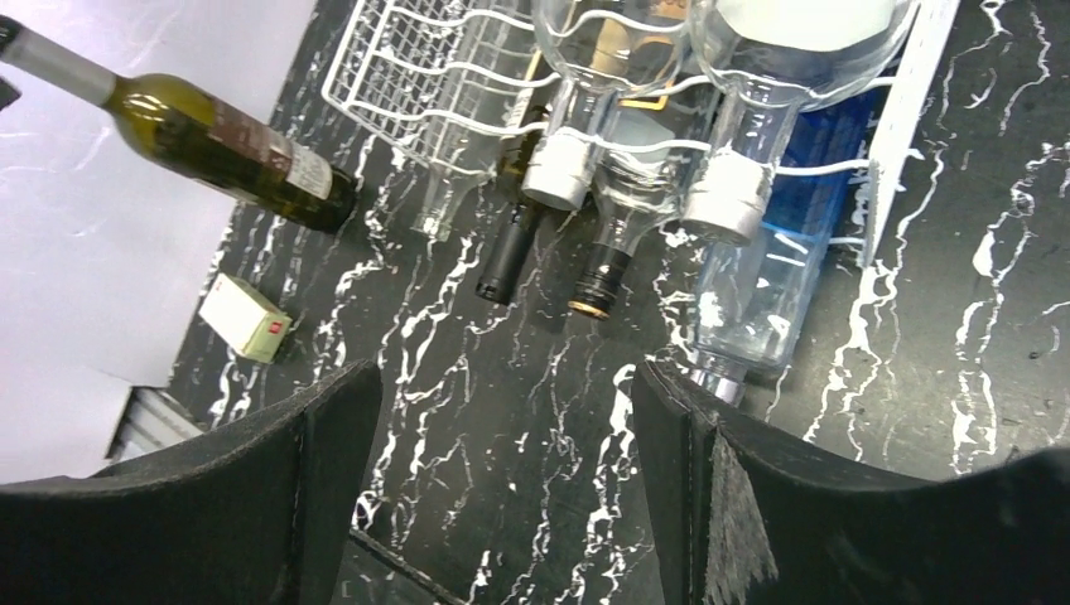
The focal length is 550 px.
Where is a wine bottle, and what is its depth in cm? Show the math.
Position in the image: (183, 129)
Edge pixels: (153, 160), (191, 83)
Size in pixels = √((191 − 153)² + (160 − 83)²) = 86 px
Actual size ≈ 7.0 cm
Depth = focal length × actual size / size in pixels = 550 × 7.0 / 86 = 44.8 cm
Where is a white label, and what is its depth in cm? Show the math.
Position in the image: (309, 170)
Edge pixels: (293, 163), (331, 182)
Size in pixels = √((331 − 293)² + (182 − 163)²) = 42 px
Actual size ≈ 4.0 cm
Depth = focal length × actual size / size in pixels = 550 × 4.0 / 42 = 52.4 cm
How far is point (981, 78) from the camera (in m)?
0.336
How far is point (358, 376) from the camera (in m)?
0.131
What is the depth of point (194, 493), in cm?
6.7
